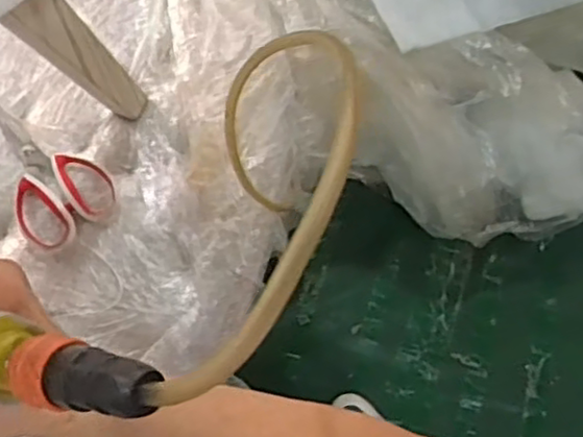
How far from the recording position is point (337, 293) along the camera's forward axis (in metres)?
1.552

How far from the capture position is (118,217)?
719 millimetres

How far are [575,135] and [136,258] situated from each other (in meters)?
0.949

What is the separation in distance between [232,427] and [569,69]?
50.40 inches

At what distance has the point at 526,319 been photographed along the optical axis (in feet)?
4.617

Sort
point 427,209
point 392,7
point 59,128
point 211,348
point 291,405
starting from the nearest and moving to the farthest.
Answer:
1. point 291,405
2. point 211,348
3. point 59,128
4. point 392,7
5. point 427,209

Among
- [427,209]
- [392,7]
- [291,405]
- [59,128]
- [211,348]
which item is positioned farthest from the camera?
[427,209]

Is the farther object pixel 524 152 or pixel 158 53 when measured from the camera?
pixel 524 152

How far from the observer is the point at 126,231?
0.715 meters

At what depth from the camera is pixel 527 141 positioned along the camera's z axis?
133.5 cm

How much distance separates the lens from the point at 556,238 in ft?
4.742

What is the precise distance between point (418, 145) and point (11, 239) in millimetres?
756

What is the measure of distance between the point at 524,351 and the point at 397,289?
277mm

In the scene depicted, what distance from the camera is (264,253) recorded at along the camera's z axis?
0.717 metres

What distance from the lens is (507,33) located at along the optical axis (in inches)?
53.14

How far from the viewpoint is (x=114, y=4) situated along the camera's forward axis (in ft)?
2.661

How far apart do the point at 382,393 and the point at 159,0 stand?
903 millimetres

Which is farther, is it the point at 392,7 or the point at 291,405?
the point at 392,7

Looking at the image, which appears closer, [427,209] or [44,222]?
[44,222]

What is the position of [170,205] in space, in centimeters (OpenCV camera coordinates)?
(-12.0, -1.3, 70.7)

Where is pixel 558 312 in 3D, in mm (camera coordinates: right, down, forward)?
(536, 189, 1395)

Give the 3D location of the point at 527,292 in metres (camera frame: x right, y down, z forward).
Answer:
(0.480, 0.151, 1.417)

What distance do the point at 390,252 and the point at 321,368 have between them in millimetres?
275
